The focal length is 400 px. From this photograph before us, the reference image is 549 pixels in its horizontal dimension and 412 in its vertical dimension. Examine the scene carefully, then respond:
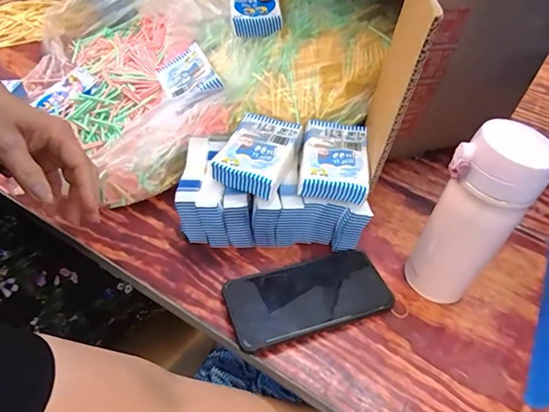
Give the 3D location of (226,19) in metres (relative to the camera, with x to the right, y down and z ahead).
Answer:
(-0.070, -0.272, 0.587)

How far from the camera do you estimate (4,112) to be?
34.6 centimetres

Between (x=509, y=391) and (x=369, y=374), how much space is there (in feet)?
0.422

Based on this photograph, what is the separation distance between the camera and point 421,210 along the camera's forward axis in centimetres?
51.9

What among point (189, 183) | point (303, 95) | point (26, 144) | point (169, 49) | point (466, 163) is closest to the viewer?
point (466, 163)

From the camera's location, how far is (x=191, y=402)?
321mm

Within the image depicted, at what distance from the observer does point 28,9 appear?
78.3 centimetres

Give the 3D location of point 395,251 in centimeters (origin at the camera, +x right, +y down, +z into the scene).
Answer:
(14.1, 5.4, 46.9)

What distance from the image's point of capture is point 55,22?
713 mm

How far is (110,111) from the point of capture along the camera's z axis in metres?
0.558

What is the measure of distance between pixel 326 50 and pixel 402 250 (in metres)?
0.262

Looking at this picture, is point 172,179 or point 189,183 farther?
point 172,179

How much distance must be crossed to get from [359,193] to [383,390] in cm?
18.5

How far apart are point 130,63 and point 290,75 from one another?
0.934 feet

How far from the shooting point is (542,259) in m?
0.478

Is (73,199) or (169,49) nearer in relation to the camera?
(73,199)

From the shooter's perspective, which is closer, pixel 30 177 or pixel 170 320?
pixel 30 177

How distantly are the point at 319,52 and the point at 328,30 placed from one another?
4.9cm

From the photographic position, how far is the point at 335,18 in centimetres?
55.2

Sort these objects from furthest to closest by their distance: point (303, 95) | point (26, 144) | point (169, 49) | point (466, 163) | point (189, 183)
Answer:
point (169, 49) → point (303, 95) → point (189, 183) → point (26, 144) → point (466, 163)

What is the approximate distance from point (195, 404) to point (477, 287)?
0.319 m

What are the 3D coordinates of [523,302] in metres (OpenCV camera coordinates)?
(0.271, 0.104, 0.436)

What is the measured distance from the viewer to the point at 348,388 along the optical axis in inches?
14.01
